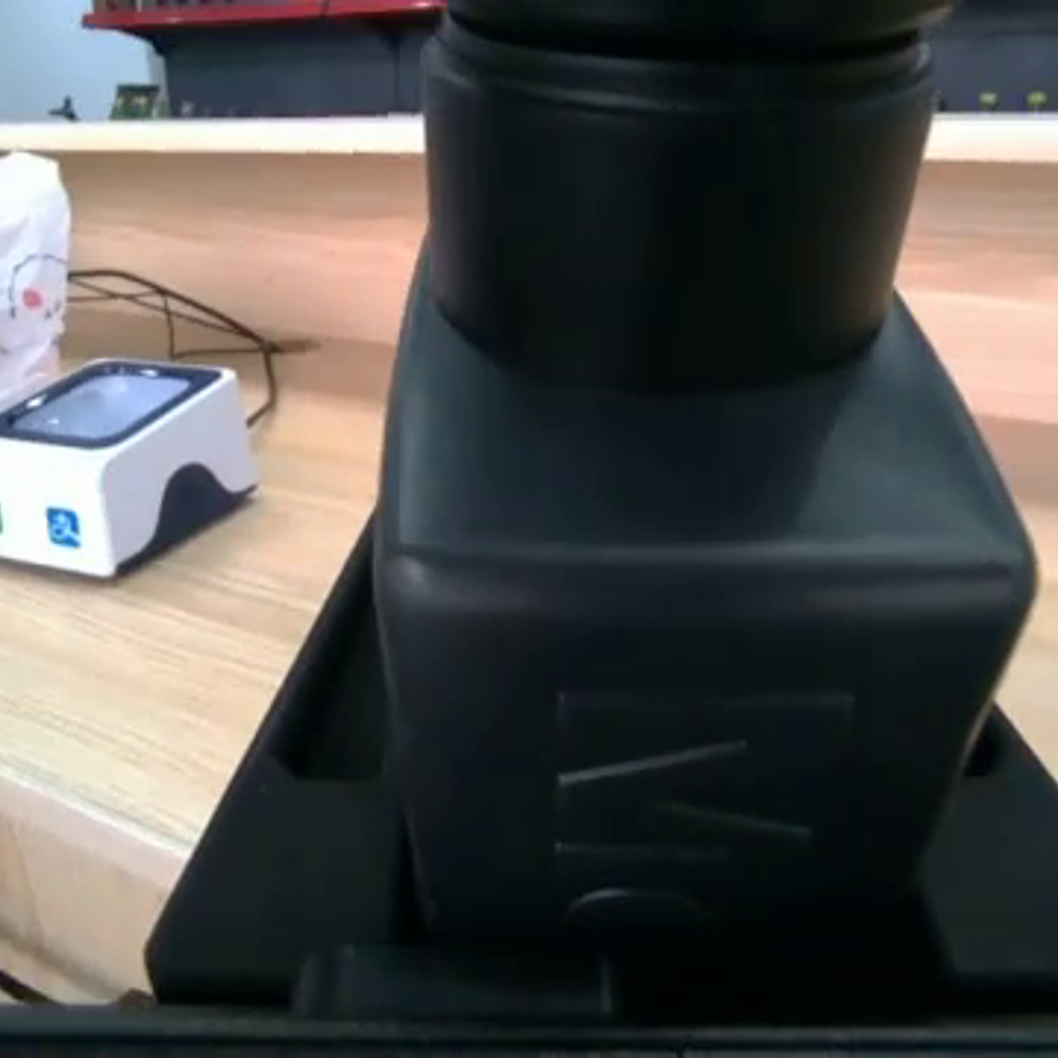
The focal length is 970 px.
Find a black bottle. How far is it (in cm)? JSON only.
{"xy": [706, 571], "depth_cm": 5.5}
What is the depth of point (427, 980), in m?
0.065
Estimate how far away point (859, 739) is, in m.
0.061
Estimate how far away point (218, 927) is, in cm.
6.9
